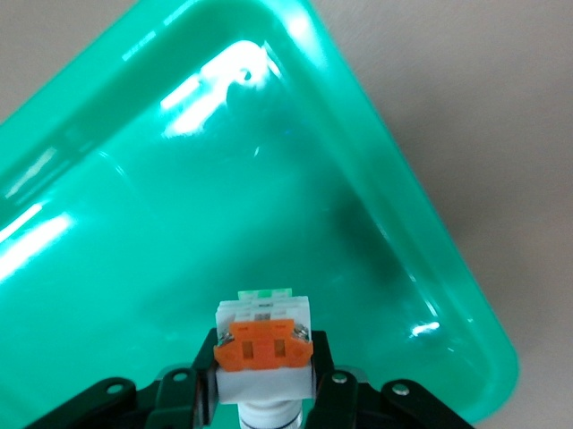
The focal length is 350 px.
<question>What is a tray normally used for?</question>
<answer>Holding or carrying things</answer>
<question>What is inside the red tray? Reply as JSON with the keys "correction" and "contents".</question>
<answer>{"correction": "The tray is green, not red.", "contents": "No objects are visible in the part of the tray that can be seen."}</answer>
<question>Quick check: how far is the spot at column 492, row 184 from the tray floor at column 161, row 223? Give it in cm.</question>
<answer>17.6 centimeters.</answer>
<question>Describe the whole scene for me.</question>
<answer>A shiny green tray with rounded corners sits on a plain greyish surface, with bright light reflecting off it. At the bottom edge is part of a gripper, with black arms and a white and orange piece in the middle.</answer>
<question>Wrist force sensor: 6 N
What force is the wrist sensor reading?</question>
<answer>6 N</answer>
